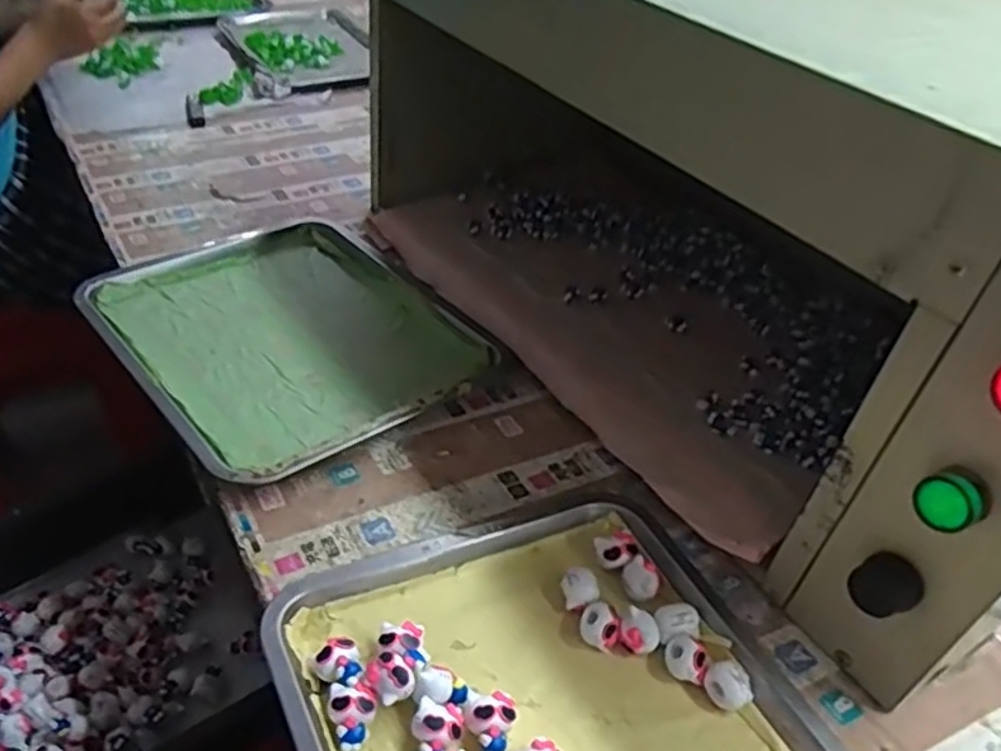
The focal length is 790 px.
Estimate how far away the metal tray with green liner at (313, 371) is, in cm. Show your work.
Edge pixels: (77, 297), (495, 358)
Real size ≈ 35.6 cm
Apparent size = sqrt((495 - 77)^2 + (358 - 297)^2) = 422 px
Distance = focal length * real size / apparent size = 790 * 35.6 / 422 = 66.6 cm
